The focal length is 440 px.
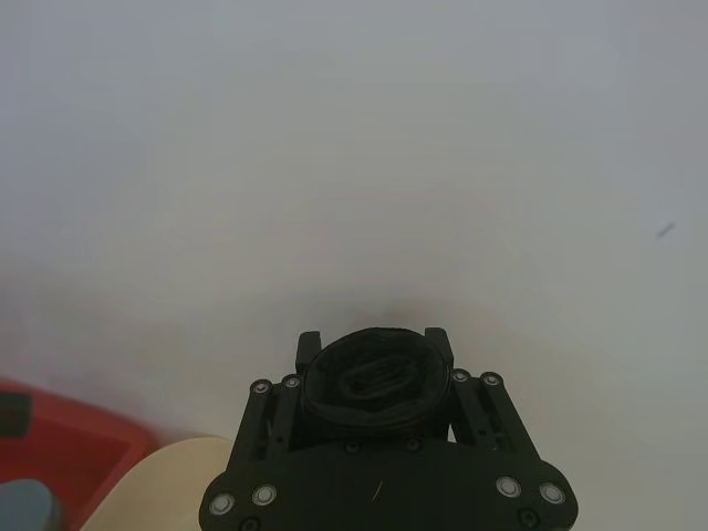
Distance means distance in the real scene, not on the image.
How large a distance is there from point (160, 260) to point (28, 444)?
0.230 m

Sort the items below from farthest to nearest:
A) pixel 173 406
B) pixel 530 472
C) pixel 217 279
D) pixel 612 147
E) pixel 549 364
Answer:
1. pixel 173 406
2. pixel 217 279
3. pixel 549 364
4. pixel 612 147
5. pixel 530 472

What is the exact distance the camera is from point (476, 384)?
0.144m

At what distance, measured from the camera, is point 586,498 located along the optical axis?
240 mm

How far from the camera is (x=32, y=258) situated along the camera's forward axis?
24.8 centimetres

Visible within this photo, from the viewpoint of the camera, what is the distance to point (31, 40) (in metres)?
0.167

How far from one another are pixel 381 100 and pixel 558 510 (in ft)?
0.415

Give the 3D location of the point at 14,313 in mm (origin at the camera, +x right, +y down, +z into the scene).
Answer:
(-226, 32, 285)

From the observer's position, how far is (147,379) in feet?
0.948

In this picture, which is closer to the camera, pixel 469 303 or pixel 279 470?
pixel 279 470

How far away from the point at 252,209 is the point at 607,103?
0.444 ft

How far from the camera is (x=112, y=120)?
17.9 cm

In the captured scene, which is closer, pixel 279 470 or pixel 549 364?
pixel 279 470

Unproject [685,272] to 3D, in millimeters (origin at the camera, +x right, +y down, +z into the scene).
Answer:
(117, 3, 153)

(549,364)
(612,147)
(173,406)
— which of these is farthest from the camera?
(173,406)

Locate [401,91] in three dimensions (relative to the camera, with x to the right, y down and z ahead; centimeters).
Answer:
(1.5, -5.7, 14.3)

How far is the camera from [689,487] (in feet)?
0.702

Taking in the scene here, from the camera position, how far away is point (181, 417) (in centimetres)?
30.4

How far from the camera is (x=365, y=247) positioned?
7.20 inches

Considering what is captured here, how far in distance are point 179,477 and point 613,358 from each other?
0.929ft

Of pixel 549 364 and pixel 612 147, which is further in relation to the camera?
pixel 549 364

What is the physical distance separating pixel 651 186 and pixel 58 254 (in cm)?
28.1

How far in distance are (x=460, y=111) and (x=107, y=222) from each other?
17.6 cm
